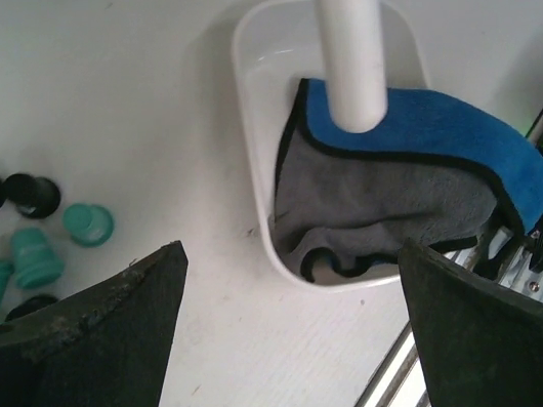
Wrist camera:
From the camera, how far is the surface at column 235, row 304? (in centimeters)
roughly 34.7 centimeters
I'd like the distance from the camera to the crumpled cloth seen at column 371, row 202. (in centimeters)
roughly 35.8 centimeters
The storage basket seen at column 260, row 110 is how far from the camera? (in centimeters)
roughly 37.8 centimeters
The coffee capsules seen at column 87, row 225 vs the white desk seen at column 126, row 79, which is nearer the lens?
the coffee capsules
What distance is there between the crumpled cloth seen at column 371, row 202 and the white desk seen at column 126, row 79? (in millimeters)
roughly 251 millimeters
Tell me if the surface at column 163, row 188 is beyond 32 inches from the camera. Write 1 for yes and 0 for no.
0
